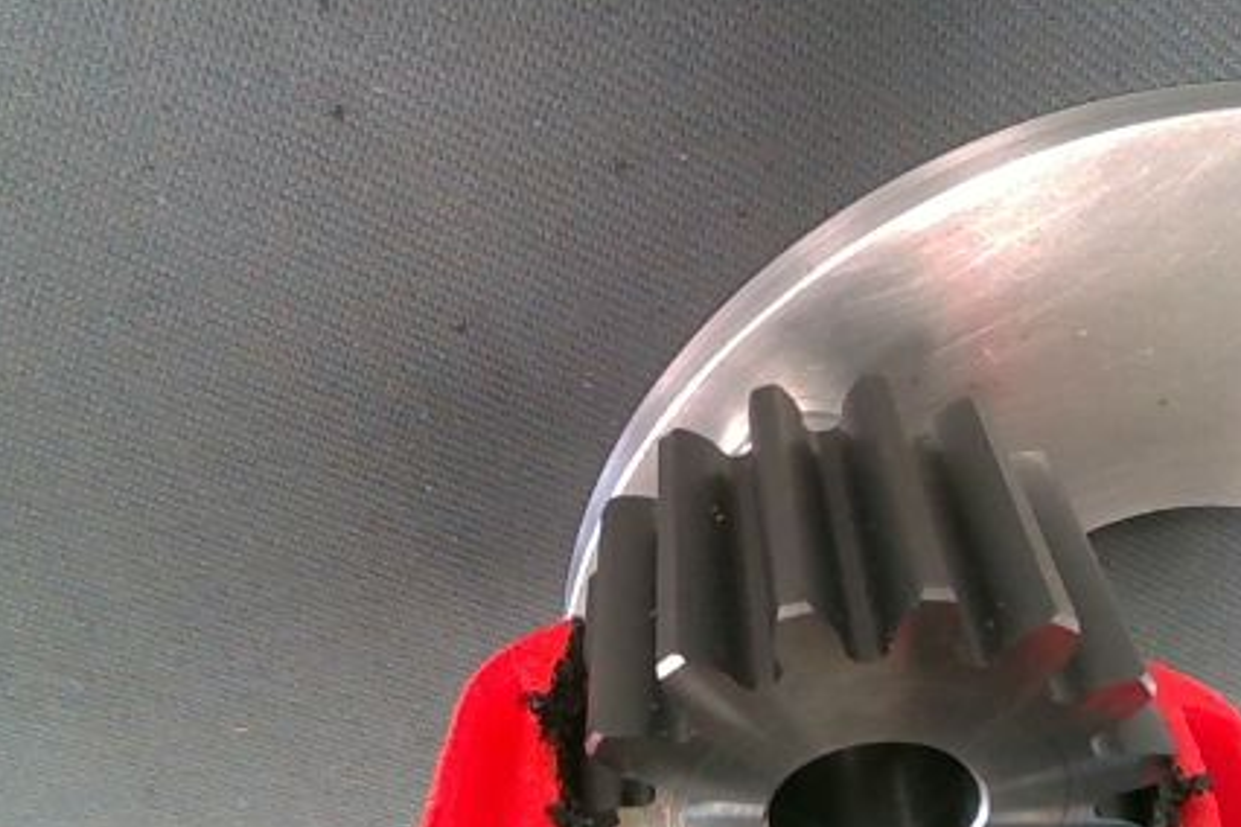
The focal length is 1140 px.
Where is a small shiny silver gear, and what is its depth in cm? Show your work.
Pixel: (872, 691)
Edge pixels: (589, 719), (1124, 636)
Span in pixels = sqrt((1124 - 589)^2 + (719 - 636)^2) = 541 px
Real span ≈ 3.5 cm
Depth = focal length * real span / span in pixels = 1140 * 3.5 / 541 = 7.4 cm
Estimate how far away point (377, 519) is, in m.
0.118
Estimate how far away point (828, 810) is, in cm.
8.4
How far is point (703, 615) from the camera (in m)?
0.073
